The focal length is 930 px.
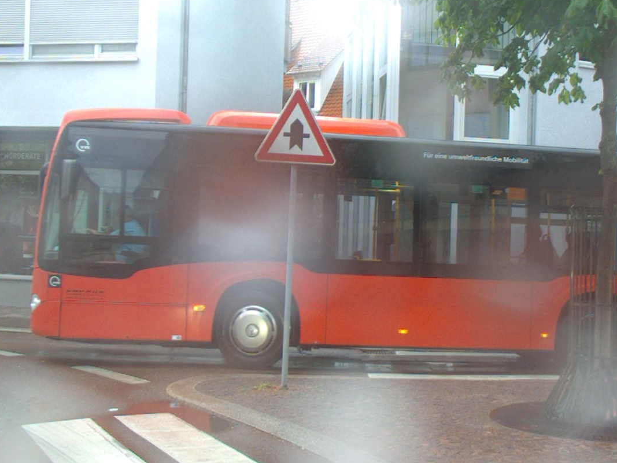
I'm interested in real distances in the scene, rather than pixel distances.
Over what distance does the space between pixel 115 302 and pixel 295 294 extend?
236 centimetres

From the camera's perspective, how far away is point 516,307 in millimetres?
11843

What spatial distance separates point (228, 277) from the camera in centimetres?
1138

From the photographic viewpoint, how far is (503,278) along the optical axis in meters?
11.8

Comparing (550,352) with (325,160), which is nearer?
(325,160)

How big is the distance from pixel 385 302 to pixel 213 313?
2.14m

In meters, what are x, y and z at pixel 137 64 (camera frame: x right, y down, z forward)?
(-3.12, -2.91, 17.32)

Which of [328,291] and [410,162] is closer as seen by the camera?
[410,162]

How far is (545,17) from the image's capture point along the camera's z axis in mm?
7939

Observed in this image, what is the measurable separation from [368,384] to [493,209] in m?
5.24

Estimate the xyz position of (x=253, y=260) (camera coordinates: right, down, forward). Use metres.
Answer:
(-0.67, 0.34, 11.48)

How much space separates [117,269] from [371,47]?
1082 centimetres

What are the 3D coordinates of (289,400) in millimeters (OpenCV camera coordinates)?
(-182, 1562, 9039)

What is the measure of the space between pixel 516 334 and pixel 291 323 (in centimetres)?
290

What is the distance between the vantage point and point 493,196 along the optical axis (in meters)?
14.3

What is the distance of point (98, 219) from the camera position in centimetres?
1356

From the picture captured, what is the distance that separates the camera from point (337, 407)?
8.69m

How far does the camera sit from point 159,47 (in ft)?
56.8

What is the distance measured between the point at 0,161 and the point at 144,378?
1018 cm

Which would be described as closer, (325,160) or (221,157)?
(325,160)

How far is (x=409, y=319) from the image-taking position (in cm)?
1170
